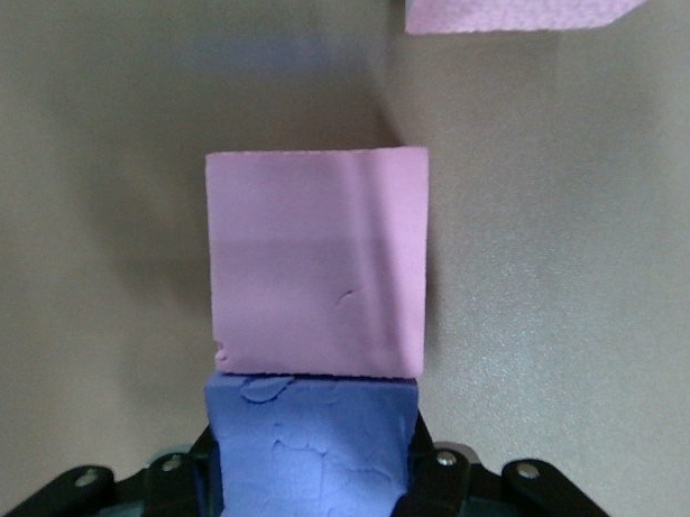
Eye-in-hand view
The distance from the camera to the pink block at (x=315, y=261) is 0.12 metres.
Between point (x=228, y=472) and point (x=122, y=45), the more distant from the lens is point (x=122, y=45).
Measured in 3D, the distance from the pink block at (x=315, y=261) to point (x=228, y=472) is 0.07 metres.
Point (x=223, y=68) lies at roughly 0.17 metres from the camera.
Point (x=628, y=396) is at a depth of 0.17 metres.
In camera coordinates, point (x=42, y=147) has a depth of 0.19 metres.
Relative to the camera, point (x=426, y=117) sits at a depth of 0.17 metres.
